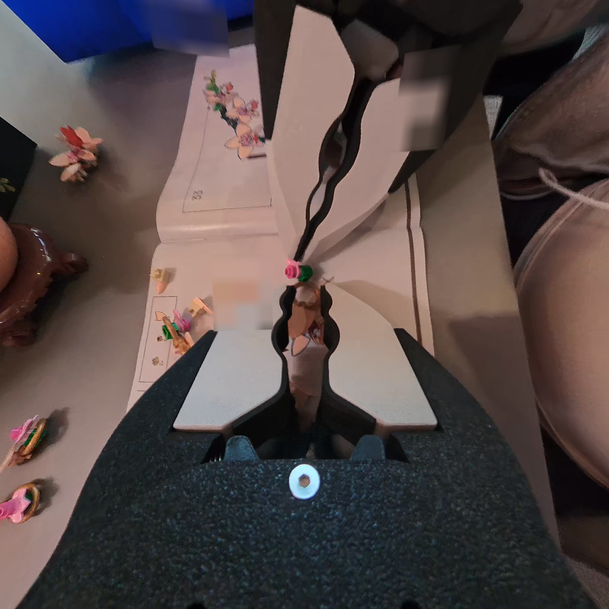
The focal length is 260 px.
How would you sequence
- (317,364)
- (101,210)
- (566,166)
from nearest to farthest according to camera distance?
(317,364) → (101,210) → (566,166)

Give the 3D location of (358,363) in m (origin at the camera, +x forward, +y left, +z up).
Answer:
(0.080, -0.017, -0.018)

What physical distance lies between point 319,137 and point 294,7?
0.04 meters

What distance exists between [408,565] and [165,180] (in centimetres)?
24.7

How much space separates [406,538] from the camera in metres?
0.04

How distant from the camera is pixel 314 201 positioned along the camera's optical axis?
17.0 cm

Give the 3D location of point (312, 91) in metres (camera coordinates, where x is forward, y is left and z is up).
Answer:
(0.099, -0.003, 0.082)

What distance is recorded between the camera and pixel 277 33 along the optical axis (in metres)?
0.09

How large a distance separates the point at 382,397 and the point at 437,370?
2.1cm

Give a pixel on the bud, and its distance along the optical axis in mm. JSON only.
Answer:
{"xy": [296, 271], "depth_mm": 142}

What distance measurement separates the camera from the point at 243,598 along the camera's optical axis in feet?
0.12

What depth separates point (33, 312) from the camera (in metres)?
0.19

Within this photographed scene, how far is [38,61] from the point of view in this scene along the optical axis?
279 mm

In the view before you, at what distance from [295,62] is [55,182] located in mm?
248

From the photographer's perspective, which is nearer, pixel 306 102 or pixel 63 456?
pixel 306 102

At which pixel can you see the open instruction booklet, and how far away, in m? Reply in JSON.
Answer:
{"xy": [230, 204], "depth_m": 0.181}

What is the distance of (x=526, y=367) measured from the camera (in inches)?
5.02

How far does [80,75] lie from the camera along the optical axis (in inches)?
10.19

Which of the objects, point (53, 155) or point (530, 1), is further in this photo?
point (53, 155)
